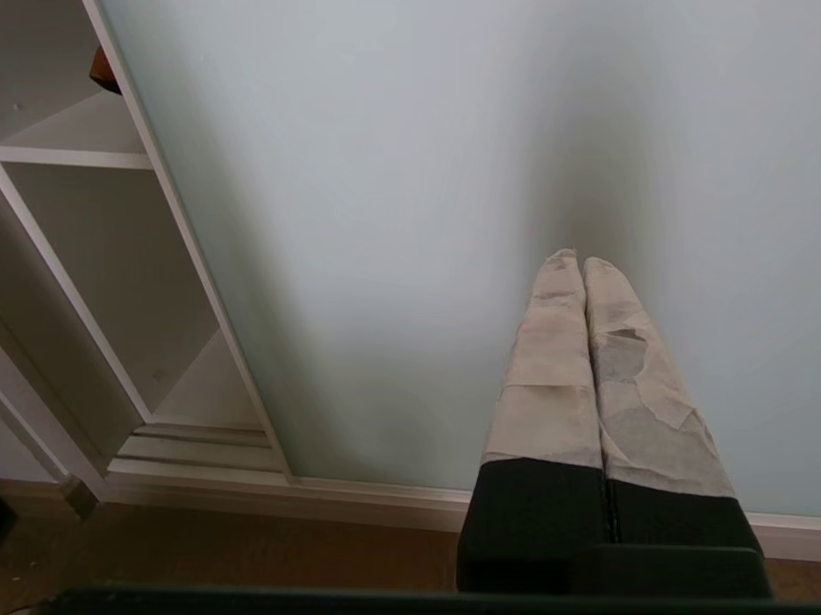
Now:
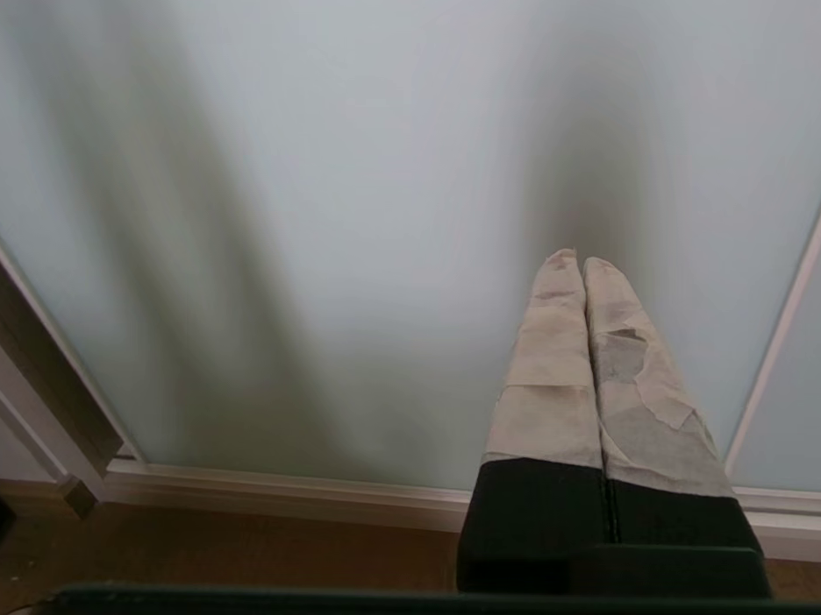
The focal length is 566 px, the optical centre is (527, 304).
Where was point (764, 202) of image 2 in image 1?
[766, 202]
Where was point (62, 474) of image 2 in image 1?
[63, 474]
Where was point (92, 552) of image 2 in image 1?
[93, 552]
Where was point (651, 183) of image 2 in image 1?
[652, 183]
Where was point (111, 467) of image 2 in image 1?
[112, 467]
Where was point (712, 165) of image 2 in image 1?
[714, 164]
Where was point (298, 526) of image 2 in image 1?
[299, 526]
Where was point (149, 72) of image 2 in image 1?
[151, 72]
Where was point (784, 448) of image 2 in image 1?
[785, 448]
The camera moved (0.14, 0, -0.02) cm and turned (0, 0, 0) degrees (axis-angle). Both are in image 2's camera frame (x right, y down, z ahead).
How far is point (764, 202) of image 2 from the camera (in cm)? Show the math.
Match in image 1: (766, 202)
Lens distortion: small
Without the rotation = (766, 202) rotated by (0, 0, 0) degrees = (766, 202)
Shift in x = 766 - 764 = 2 px, too small to triangulate
Depth ≈ 49.0 cm
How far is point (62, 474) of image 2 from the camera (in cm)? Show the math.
Match in image 1: (63, 474)
Lens distortion: too large to triangulate
Depth ≈ 79.0 cm
